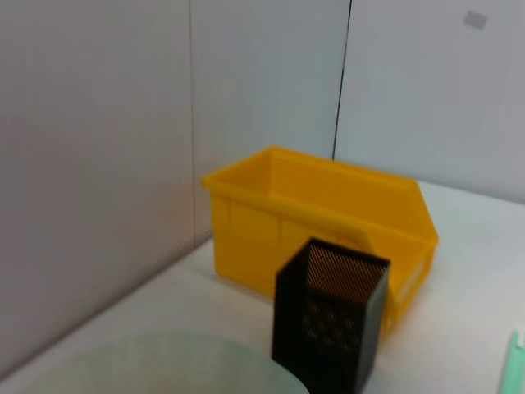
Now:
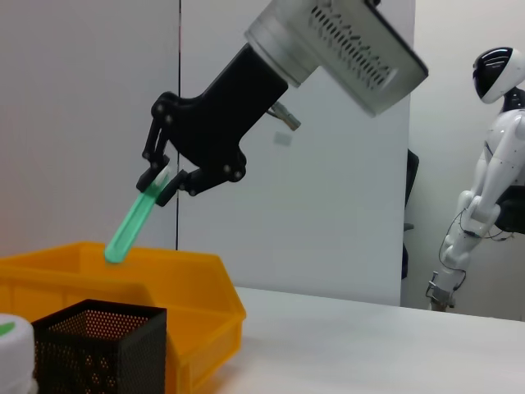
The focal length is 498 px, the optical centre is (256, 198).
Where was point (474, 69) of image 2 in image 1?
out of view
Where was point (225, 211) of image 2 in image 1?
[394, 97]
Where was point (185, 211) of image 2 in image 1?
[350, 93]
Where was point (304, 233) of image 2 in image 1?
[483, 129]
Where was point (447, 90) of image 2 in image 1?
out of view
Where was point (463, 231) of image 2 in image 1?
out of view
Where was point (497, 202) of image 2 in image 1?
out of view
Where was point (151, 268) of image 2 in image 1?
[342, 183]
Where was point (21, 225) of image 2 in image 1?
[217, 127]
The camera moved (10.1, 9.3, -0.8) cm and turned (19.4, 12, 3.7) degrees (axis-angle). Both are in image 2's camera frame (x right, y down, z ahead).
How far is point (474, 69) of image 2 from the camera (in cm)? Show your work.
In image 1: out of view, so can't triangulate
Depth ≈ 187.9 cm
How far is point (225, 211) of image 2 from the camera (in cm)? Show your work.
In image 1: (394, 97)
Lens distortion: small
With the camera's turn undone = (394, 97) rotated by (-19.4, -12, -3.7) degrees = (283, 263)
Shift in x = 283 − 225 = 58 px
Pixels from centre = 283 − 256 = 27 px
Depth = (focal length × move right − pixels from centre × move ahead) / shift = (498 × 10.1 − 27 × (-0.8)) / 58 = (5029.8 − (-21.6)) / 58 = 5051.4 / 58 = 87.1 cm
